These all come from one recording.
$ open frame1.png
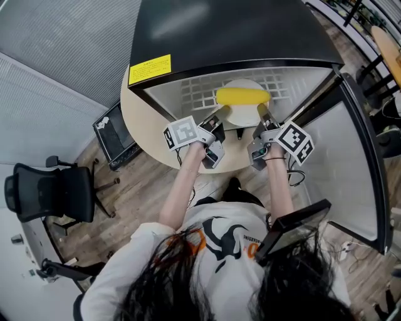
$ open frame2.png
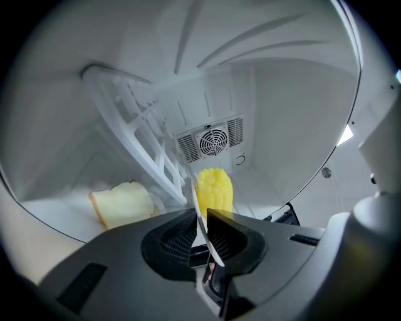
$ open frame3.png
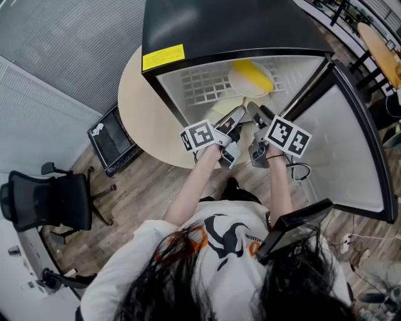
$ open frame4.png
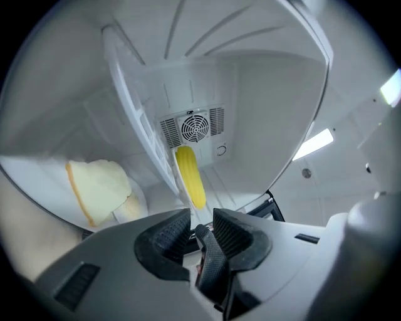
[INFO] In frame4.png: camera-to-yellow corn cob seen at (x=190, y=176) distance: 197 mm
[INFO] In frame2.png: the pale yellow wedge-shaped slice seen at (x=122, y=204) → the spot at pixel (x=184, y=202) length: 133 mm
